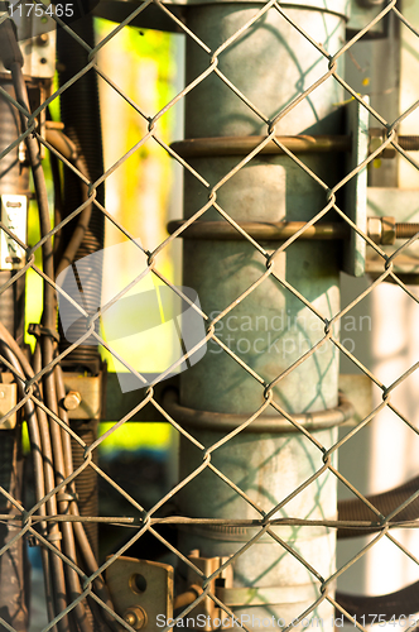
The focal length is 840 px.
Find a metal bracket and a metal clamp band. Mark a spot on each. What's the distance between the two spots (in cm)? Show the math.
Metal bracket: pixel (83, 396), depth ≈ 72.4 cm
Metal clamp band: pixel (259, 422), depth ≈ 67.6 cm
Offset in the image plane ≈ 14.9 cm
Depth offset = 72.4 - 67.6 = 4.8 cm
Total distance = √(offset in the image plane² + depth offset²) = √(14.9² + 4.8²) = 15.7 cm
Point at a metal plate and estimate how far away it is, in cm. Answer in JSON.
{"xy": [356, 186], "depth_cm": 66.4}
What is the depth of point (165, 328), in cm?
86.3
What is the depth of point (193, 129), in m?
0.707
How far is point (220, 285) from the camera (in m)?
0.691
